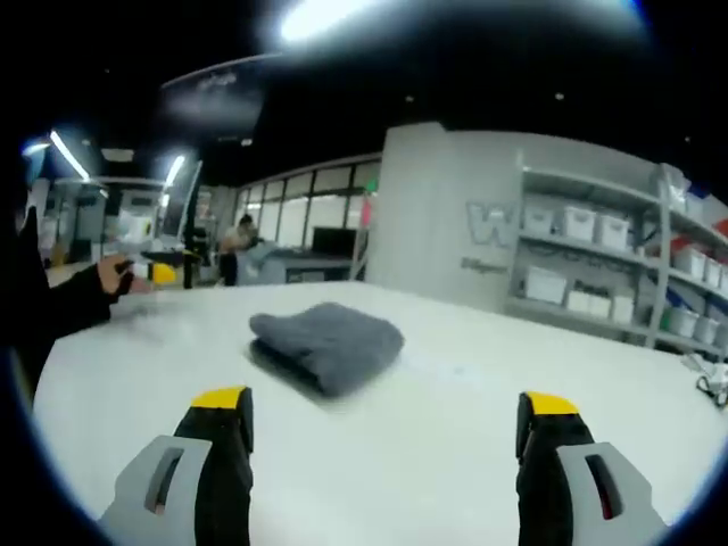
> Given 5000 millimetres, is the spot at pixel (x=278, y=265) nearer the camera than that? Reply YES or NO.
YES
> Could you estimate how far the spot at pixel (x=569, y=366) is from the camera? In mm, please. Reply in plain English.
The z-distance from the camera to the spot at pixel (x=569, y=366) is 377 millimetres.
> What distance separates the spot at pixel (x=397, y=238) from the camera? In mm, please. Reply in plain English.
The spot at pixel (x=397, y=238) sits 2842 millimetres from the camera.
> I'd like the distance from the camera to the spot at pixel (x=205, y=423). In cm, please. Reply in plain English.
The spot at pixel (x=205, y=423) appears at a camera distance of 6.5 centimetres.
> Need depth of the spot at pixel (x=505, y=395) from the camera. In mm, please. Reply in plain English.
In camera coordinates, the spot at pixel (x=505, y=395) has a depth of 286 millimetres.
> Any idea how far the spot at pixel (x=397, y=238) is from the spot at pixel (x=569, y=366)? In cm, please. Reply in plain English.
The direct distance between the spot at pixel (x=397, y=238) and the spot at pixel (x=569, y=366) works out to 257.5 centimetres.
